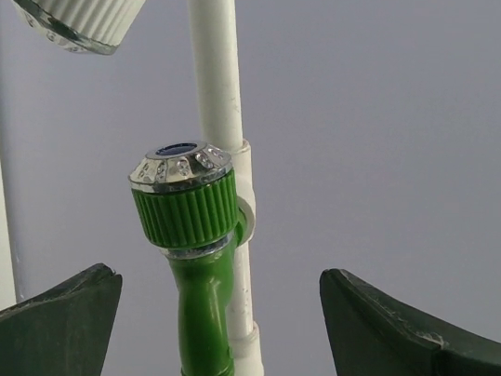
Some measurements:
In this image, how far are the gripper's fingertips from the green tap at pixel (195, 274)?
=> 1.0 centimeters.
